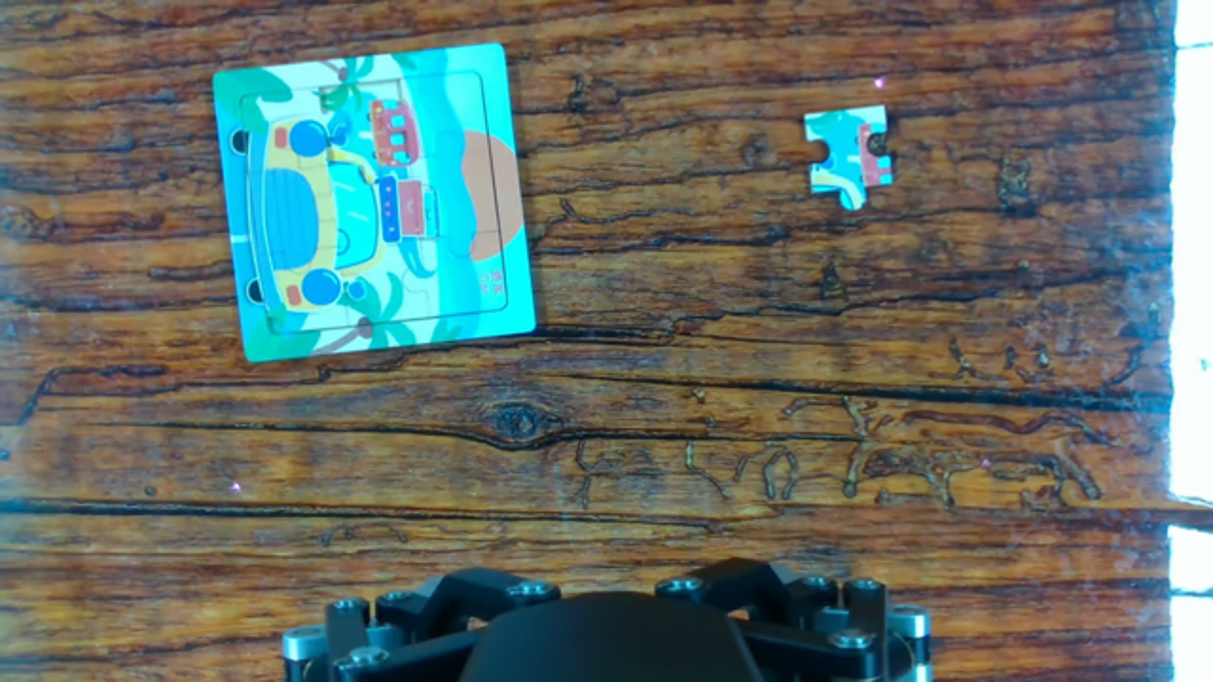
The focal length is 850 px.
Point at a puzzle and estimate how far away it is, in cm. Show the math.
Pixel: (853, 169)
Opposite edges: (844, 111), (854, 209)
Span in the image = sqrt((854 - 844)^2 + (209 - 111)^2) = 99 px
True span: about 5.1 cm
Distance = focal length * true span / span in the image = 850 * 5.1 / 99 = 43.8 cm
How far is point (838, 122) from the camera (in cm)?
44.4
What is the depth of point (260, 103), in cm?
43.7
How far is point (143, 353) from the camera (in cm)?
44.3
